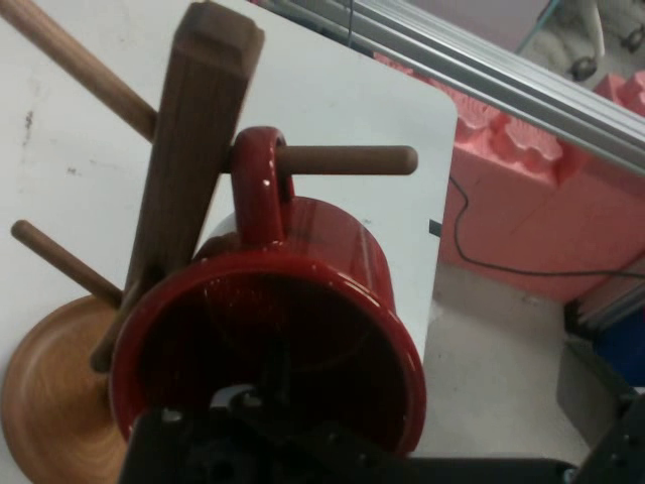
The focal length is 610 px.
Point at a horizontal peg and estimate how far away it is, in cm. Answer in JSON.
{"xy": [352, 160], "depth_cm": 18.9}
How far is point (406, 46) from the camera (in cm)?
88.4
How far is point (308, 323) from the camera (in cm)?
26.7
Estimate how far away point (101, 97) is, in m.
0.19
